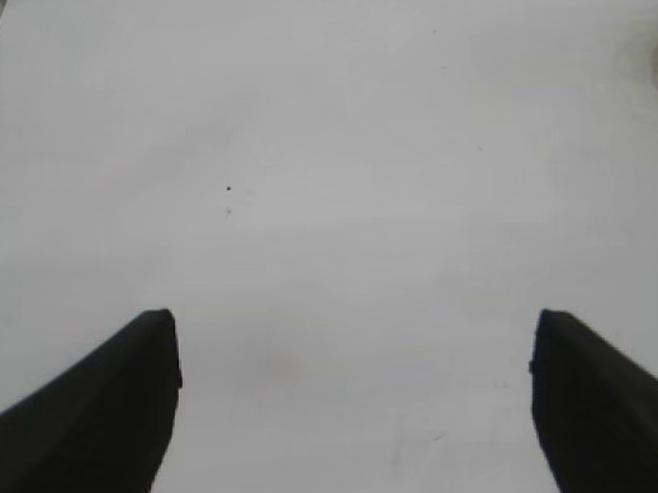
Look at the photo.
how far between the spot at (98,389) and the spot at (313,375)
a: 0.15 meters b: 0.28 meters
b
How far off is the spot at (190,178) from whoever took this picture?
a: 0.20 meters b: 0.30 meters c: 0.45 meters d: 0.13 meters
c
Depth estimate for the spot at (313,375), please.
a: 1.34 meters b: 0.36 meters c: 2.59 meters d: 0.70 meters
b
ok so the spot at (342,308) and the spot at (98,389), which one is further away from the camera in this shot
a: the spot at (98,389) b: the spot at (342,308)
b
